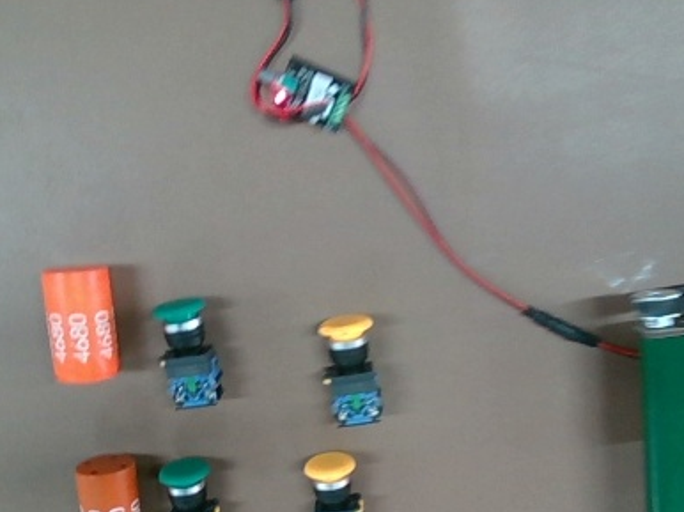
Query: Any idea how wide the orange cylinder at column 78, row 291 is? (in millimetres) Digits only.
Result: 45
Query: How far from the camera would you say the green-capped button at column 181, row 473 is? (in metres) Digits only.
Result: 0.530
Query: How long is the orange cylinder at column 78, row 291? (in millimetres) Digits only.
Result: 82
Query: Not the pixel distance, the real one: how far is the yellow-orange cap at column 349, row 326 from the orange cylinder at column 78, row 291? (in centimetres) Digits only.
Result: 19.3
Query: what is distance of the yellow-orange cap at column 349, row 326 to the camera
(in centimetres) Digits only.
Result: 49.2
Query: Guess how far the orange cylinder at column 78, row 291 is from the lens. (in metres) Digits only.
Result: 0.482
